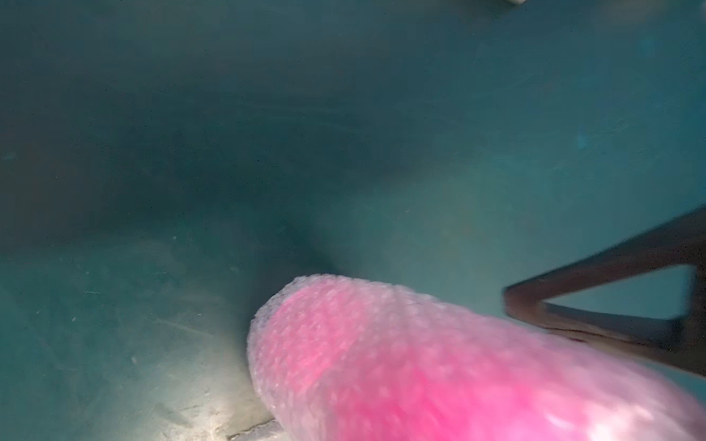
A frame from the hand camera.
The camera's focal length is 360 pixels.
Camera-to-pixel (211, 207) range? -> around 19.5 centimeters
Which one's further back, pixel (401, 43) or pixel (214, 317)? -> pixel (401, 43)
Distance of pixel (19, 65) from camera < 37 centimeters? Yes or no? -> yes
